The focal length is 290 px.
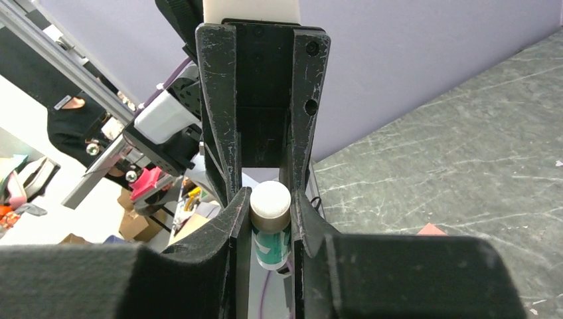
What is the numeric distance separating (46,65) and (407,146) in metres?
0.941

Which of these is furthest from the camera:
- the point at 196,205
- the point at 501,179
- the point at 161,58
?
the point at 196,205

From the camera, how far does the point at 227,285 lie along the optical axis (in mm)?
82

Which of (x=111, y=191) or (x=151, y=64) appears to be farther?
(x=111, y=191)

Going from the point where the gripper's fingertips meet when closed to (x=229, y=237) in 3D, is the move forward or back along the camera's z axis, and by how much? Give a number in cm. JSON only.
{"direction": "back", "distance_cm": 6.4}

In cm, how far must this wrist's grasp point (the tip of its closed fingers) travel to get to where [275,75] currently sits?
7.5

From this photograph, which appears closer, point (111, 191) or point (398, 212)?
point (398, 212)

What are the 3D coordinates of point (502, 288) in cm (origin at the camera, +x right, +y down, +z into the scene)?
(2.3, 1.4, 3.0)

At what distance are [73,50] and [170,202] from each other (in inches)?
42.40

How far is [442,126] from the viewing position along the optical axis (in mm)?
683

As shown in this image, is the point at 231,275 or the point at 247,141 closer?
the point at 231,275

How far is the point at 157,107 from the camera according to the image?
1.314ft

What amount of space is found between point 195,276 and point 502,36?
91.2cm

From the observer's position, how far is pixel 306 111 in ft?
0.563

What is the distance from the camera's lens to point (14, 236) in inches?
85.62

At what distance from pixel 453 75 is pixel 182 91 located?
0.722 m

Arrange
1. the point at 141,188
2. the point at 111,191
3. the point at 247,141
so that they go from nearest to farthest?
the point at 247,141, the point at 141,188, the point at 111,191

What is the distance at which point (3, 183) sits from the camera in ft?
7.602

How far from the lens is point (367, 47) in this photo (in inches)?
27.35

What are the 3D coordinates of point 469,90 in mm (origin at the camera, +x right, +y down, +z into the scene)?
(457, -170, 712)

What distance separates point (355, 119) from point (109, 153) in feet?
2.359

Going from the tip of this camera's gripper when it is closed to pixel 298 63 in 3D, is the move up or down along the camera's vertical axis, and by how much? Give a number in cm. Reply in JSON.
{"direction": "up", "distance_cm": 7.2}

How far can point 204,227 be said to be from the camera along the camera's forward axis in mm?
93

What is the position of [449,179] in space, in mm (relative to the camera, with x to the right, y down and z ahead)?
(332, 44, 583)

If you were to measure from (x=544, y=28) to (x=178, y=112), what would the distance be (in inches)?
34.72

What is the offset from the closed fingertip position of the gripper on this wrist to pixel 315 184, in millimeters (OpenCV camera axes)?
(84, 53, 645)

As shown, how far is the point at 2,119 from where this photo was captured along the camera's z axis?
256.8 centimetres
